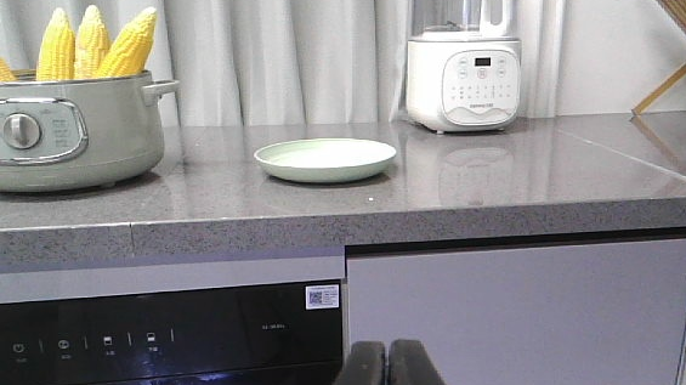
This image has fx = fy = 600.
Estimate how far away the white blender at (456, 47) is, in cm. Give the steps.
Physical span ≈ 20.5 cm
Edge pixels: (408, 47), (520, 47)
Span in pixels = 520 − 408 = 112 px
Depth = focal length × physical span ÷ span in pixels = 600 × 20.5 ÷ 112 = 109.8 cm
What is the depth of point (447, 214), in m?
0.689
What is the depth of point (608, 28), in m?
1.298
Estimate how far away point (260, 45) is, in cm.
120.8
